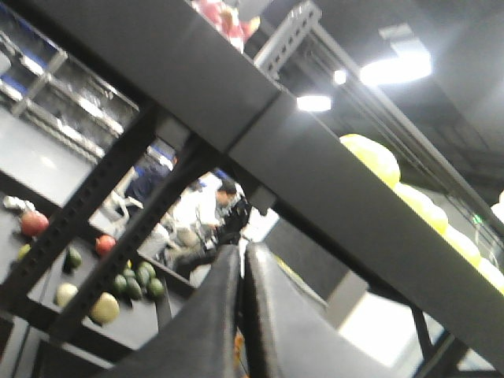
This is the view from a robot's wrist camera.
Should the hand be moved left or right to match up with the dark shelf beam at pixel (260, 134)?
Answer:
right
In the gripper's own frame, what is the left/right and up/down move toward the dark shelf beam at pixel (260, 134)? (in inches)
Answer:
1.0 inches right / 1.9 inches down
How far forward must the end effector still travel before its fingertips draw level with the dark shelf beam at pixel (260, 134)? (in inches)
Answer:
around 12.7 inches
